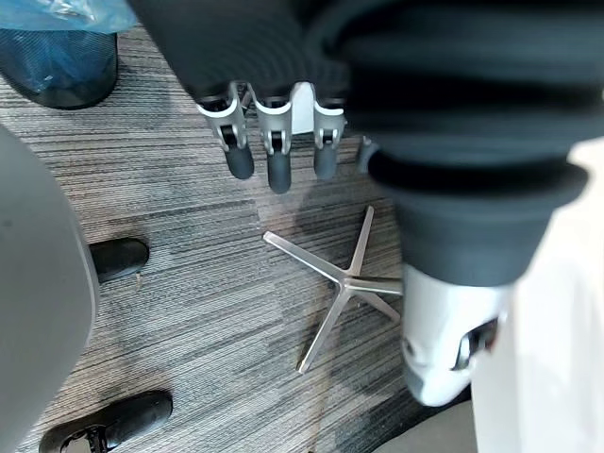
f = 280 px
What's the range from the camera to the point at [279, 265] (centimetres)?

Somewhere near 67.8 centimetres.

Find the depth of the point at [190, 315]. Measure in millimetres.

I'd estimate 577 millimetres.

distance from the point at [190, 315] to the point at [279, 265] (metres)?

Around 0.217 metres, point to point.

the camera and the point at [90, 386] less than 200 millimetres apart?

No

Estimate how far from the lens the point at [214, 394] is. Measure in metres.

0.592 metres or so.

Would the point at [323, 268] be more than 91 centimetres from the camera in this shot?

No

